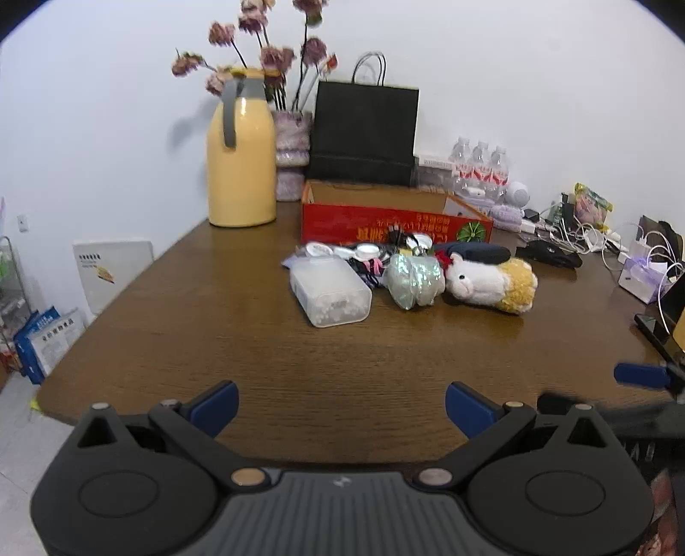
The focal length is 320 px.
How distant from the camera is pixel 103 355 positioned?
9.29 inches

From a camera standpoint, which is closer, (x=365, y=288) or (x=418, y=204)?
(x=365, y=288)

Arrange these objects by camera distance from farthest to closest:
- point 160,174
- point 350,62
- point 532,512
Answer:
point 160,174, point 350,62, point 532,512

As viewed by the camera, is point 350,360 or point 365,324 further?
point 365,324

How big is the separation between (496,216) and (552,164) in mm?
353

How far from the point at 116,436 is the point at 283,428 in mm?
147

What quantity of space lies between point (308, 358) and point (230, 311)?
110 millimetres

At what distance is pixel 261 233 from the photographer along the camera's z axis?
1.724 feet

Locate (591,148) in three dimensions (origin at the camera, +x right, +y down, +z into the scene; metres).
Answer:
(0.830, -0.537, 0.716)

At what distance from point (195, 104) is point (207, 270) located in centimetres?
65.3

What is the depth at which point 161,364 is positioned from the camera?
0.238m

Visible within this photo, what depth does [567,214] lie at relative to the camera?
0.796 m

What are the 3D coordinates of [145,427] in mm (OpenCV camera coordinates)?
(-59, 35, 76)

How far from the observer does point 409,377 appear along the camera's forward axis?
0.830 feet

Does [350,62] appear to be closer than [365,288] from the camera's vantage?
No

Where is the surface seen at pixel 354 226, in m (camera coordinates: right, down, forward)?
(0.016, -0.128, 0.487)

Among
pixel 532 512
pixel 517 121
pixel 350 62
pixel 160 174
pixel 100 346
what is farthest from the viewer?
pixel 160 174

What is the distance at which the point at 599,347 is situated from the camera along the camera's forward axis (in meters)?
0.304

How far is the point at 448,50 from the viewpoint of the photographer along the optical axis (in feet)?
2.020

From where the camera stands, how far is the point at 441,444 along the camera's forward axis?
7.74 inches

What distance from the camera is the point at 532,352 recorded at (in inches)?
11.47

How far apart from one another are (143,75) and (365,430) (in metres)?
1.085

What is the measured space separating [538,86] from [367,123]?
573 millimetres
